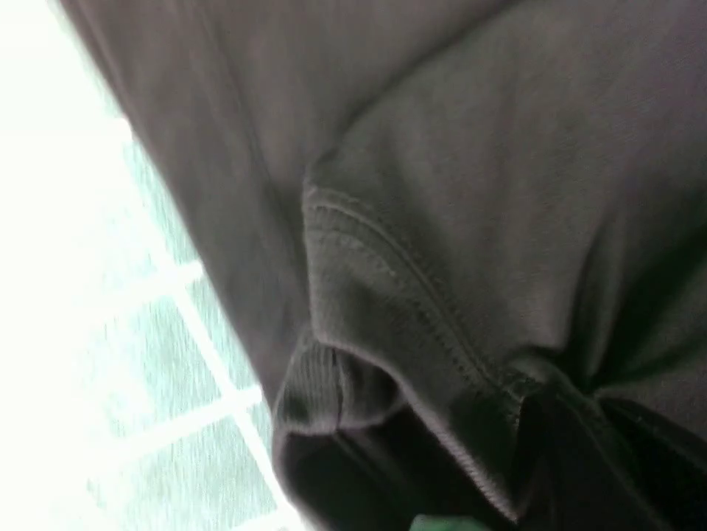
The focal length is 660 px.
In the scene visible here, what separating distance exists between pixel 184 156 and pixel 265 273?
0.034 metres

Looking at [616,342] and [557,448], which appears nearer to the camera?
[557,448]

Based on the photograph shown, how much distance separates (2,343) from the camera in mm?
163

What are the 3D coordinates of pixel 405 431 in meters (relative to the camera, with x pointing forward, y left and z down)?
(0.156, -0.012, 0.039)

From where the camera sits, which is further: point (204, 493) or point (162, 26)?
point (204, 493)

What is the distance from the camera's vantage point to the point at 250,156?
15.3cm

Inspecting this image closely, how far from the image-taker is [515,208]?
6.09 inches

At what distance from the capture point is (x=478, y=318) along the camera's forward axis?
0.155 metres

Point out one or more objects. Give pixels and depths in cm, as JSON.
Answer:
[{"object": "shirt", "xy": [390, 294], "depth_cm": 14.7}]

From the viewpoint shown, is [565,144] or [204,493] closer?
[565,144]

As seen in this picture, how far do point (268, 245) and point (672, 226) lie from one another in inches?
3.82

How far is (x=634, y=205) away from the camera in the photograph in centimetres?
16.0

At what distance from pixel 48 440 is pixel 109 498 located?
0.91 inches

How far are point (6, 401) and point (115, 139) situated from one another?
0.240 feet

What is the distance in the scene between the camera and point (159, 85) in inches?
5.78

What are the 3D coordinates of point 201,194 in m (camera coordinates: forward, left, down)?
(0.156, 0.036, -0.017)

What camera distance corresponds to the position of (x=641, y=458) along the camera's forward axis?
3.85 inches

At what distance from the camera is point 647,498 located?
89 mm
